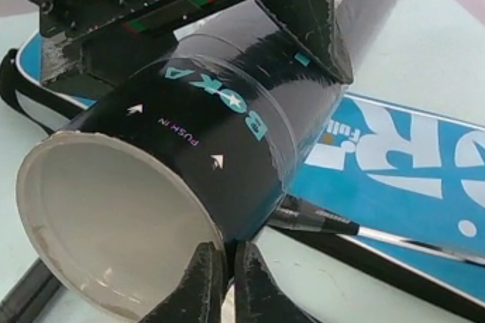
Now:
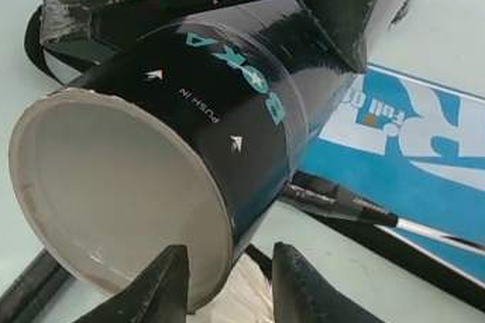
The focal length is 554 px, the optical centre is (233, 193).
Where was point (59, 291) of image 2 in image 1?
[40, 315]
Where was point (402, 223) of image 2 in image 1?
[363, 231]
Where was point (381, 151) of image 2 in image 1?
[340, 167]
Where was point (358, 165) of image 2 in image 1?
[320, 181]
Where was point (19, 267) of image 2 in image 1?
[0, 295]
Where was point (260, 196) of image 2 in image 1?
moved
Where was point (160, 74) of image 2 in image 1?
moved
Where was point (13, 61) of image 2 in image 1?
out of view
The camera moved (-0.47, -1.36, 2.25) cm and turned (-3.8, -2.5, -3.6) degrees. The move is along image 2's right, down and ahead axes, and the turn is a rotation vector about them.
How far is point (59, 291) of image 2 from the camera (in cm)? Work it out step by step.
In image 1: (40, 315)
Lens distortion: small
Without the rotation = (40, 315) rotated by (3.8, 2.5, 3.6) degrees = (63, 264)
Parallax in y = 264 - 291 = -27 px
Pixels from centre = 264 - 193 = 71 px
Depth = (focal length * move down - pixels from centre * move ahead) / parallax = (554 * (-1.36) - 71 * 2.25) / (-27) = (-753.44 - 159.75) / (-27) = -913.19 / (-27) = 33.8 cm
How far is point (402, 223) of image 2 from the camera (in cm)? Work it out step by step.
In image 1: (363, 231)
Lens distortion: small
Without the rotation = (363, 231) rotated by (3.8, 2.5, 3.6) degrees = (387, 203)
Parallax in y = 203 - 223 = -20 px
Pixels from centre = 203 - 193 = 10 px
Depth = (focal length * move down - pixels from centre * move ahead) / parallax = (554 * (-1.36) - 10 * 2.25) / (-20) = (-753.44 - 22.5) / (-20) = -775.94 / (-20) = 38.8 cm
